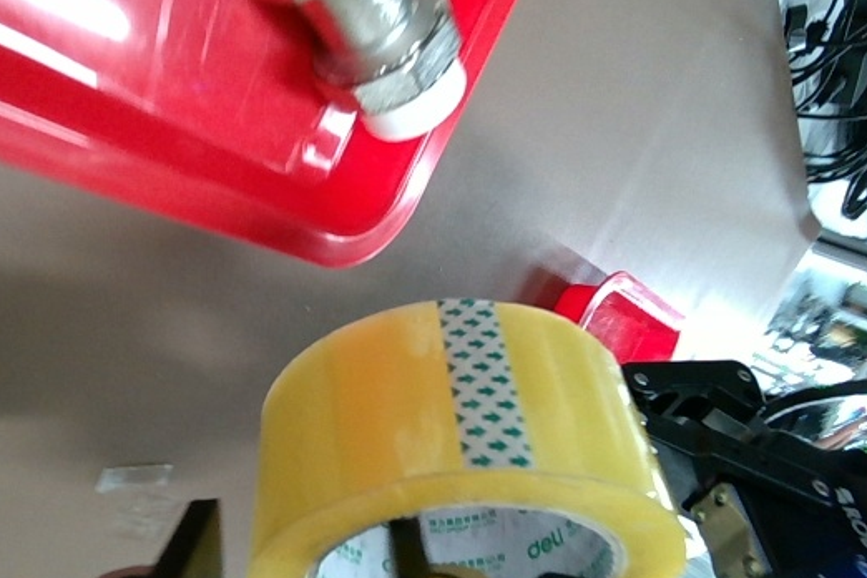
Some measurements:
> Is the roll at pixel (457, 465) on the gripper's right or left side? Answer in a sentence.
To reach the roll at pixel (457, 465), the hand has to go right.
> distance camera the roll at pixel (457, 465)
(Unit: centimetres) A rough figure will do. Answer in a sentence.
Along the camera's viewing axis, the roll at pixel (457, 465) is 13 centimeters out.
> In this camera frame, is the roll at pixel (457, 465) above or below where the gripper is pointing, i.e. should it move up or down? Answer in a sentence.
Going by the hand-eye camera, the hand must shift toward the roll at pixel (457, 465) up.
